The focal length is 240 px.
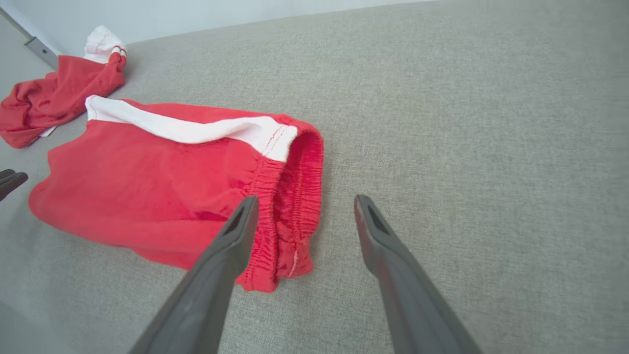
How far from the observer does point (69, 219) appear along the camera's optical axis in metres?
0.193

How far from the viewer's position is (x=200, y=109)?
0.693 ft

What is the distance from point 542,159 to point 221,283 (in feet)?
0.648

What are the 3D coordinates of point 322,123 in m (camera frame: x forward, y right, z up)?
(0.204, 0.008, 0.044)

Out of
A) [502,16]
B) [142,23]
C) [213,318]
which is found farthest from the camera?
[142,23]

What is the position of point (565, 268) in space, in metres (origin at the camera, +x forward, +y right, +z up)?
(0.124, 0.137, -0.050)

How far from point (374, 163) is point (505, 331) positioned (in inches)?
4.70

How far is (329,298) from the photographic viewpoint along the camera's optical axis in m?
0.146

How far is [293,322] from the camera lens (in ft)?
0.480

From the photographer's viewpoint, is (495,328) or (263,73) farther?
(263,73)

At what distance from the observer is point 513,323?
0.121m

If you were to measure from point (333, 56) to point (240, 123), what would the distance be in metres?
0.143

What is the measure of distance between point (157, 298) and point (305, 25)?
334 millimetres

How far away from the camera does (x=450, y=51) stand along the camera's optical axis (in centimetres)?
22.0

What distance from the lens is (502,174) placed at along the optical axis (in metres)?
0.152

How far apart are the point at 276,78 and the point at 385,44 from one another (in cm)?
11.8

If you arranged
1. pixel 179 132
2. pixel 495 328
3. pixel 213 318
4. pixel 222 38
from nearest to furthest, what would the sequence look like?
pixel 213 318 < pixel 495 328 < pixel 179 132 < pixel 222 38

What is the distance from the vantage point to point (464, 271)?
0.442 ft

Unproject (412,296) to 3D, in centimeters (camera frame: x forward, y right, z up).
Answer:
(6.3, 2.6, -3.2)

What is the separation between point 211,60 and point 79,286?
0.910ft

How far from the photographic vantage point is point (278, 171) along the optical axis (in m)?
0.140

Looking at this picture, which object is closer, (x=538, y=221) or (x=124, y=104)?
(x=538, y=221)

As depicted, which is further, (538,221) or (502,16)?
(502,16)
